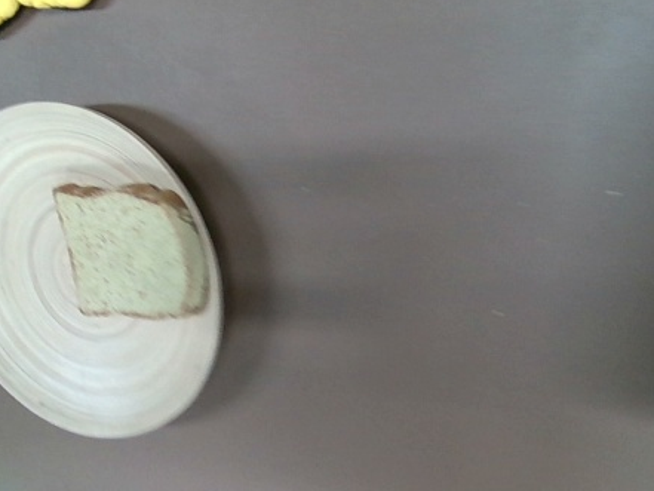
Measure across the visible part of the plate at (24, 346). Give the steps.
True span ≈ 30.0 cm
Edge pixels: (0, 110), (158, 427)
Span in pixels = √((158 − 0)² + (427 − 110)²) = 354 px
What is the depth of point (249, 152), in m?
0.45
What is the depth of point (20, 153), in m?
0.48
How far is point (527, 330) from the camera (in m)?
0.41
